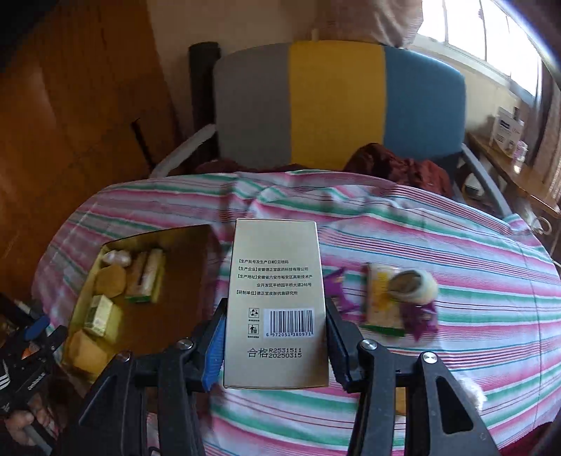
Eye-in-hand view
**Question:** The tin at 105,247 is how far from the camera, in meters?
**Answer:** It's 0.350 meters away.

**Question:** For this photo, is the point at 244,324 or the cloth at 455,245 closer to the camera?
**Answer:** Should be the point at 244,324.

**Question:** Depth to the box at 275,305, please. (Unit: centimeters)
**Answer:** Looks like 10.4 centimeters.

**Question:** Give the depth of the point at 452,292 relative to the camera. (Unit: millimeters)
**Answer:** Depth: 257 millimeters.

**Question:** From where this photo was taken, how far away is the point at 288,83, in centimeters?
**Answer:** The camera is 68.6 centimeters from the point at 288,83.

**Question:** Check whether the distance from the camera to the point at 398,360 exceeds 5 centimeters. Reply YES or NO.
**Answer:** YES

